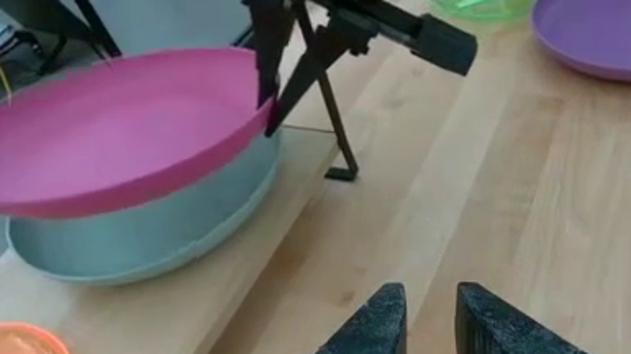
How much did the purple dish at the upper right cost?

The photo doesn't show its price, so I can't tell.

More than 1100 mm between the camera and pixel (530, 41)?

No

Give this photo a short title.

Robot gripper handling colorful dishes

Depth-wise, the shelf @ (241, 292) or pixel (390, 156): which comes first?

shelf @ (241, 292)

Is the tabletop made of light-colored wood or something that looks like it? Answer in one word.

Yes

